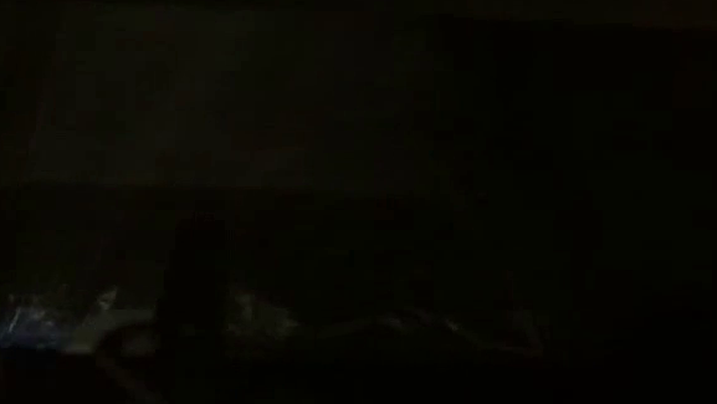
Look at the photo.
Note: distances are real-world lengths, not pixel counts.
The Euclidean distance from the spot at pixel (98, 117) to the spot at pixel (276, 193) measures 0.112 m.
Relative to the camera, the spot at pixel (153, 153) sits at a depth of 0.517 m.
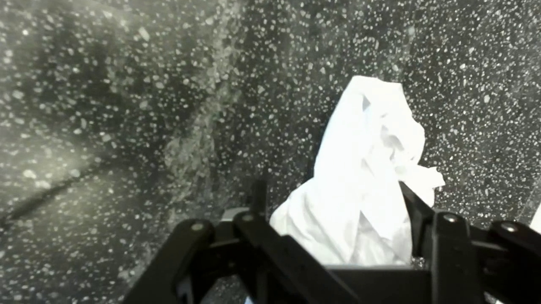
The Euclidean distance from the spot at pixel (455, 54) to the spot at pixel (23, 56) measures 0.220 m.
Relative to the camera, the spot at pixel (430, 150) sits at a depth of 0.199 m.
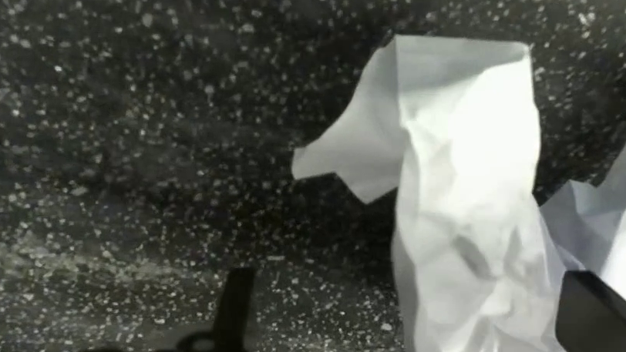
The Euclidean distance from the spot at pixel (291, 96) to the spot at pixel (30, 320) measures 0.141 m.
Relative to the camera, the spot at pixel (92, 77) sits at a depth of 0.165 m.
